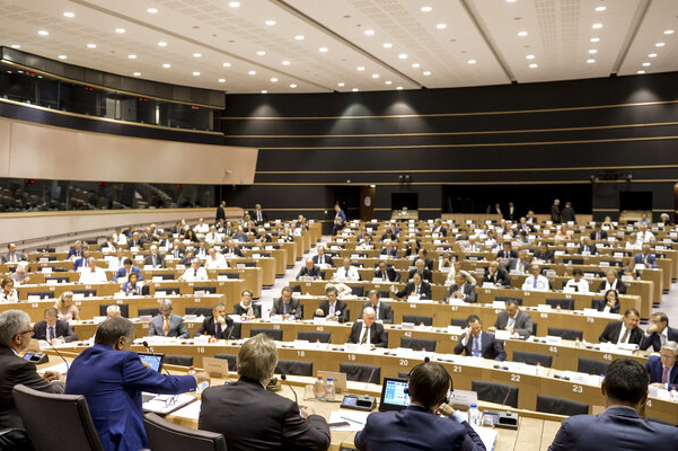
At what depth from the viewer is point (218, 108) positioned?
81.2 ft

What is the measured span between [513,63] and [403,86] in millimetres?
5209

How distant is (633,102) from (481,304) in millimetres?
15996

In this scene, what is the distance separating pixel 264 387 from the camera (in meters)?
2.91

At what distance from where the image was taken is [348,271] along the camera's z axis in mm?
12137

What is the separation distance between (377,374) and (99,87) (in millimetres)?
18132

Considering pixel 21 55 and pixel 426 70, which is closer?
pixel 21 55

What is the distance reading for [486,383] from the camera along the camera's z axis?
17.7 feet

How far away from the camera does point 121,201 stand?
2123 cm

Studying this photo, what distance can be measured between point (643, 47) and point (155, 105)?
16799 mm

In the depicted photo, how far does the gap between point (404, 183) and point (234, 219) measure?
728 cm

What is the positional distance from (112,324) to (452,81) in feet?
68.8

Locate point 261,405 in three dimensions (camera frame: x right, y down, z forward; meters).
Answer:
(-0.36, 0.83, 2.73)

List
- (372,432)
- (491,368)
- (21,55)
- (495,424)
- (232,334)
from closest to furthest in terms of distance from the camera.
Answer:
(372,432) < (495,424) < (491,368) < (232,334) < (21,55)

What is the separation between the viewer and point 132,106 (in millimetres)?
21813

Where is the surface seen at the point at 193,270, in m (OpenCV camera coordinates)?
(-3.11, 0.95, 12.65)

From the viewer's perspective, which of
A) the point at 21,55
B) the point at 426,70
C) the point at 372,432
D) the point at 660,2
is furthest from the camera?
the point at 426,70

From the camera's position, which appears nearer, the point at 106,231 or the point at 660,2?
the point at 660,2

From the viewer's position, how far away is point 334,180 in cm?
2502

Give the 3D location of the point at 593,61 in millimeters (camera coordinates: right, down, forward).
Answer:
(8226, -5298, 19136)

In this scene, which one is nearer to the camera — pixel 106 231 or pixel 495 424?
pixel 495 424

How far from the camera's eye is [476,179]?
23.6m

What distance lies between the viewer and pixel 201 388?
14.0 feet
